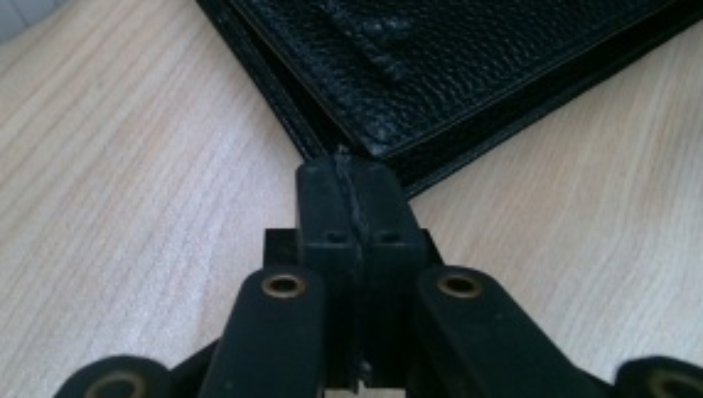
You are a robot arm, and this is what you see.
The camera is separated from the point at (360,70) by 10.9 cm.
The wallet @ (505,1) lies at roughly 13.1 cm from the camera.
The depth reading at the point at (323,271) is 7.9 cm.
